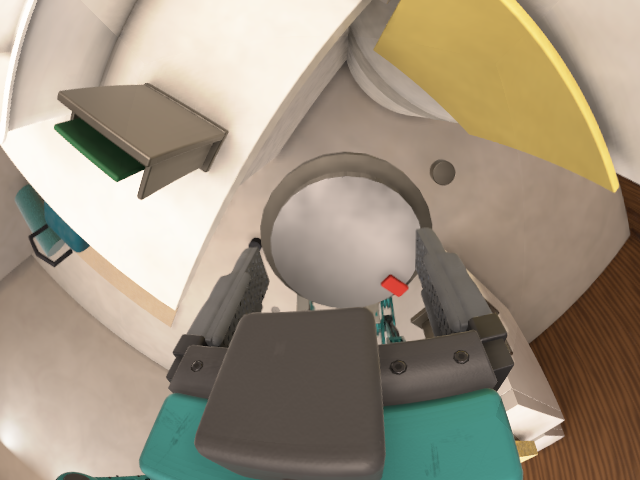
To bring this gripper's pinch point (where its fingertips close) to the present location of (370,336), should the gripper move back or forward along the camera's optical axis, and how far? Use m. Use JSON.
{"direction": "back", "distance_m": 0.111}

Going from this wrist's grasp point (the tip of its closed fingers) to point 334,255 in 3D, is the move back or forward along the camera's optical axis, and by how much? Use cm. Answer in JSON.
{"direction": "forward", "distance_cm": 9.3}

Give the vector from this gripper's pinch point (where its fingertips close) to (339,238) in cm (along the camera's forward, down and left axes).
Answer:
(8.3, -1.2, -0.7)

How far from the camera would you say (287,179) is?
23.6 cm

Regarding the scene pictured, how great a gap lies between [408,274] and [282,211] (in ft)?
0.460

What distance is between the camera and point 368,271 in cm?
25.6

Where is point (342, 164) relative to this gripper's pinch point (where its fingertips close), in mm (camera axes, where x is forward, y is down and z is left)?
(68, -78, -9)

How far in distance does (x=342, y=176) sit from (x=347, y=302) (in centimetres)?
13.8

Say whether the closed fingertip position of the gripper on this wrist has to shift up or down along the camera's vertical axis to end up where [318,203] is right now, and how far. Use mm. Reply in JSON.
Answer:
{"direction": "up", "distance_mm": 43}

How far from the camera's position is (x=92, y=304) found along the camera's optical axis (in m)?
1.921

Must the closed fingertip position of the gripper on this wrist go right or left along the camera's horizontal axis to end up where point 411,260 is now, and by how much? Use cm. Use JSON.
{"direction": "right", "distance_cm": 8.0}

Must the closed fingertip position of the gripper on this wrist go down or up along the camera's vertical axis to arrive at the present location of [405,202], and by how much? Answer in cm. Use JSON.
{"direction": "up", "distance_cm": 4.4}

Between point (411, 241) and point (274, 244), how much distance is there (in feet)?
0.432

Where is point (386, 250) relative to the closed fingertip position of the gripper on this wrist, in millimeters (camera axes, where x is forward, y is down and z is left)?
(85, -1, -53)

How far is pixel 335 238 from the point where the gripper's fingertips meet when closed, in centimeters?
8.5

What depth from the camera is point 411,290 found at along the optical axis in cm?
130.1

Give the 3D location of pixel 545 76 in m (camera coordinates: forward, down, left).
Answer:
(0.085, -0.092, -0.126)

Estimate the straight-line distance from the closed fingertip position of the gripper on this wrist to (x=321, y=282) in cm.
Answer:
11.5

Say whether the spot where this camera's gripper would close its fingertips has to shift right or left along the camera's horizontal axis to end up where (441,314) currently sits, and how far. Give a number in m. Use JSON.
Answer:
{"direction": "right", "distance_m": 0.042}

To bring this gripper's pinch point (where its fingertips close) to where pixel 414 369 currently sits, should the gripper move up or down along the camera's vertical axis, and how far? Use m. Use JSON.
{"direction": "down", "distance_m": 0.023}
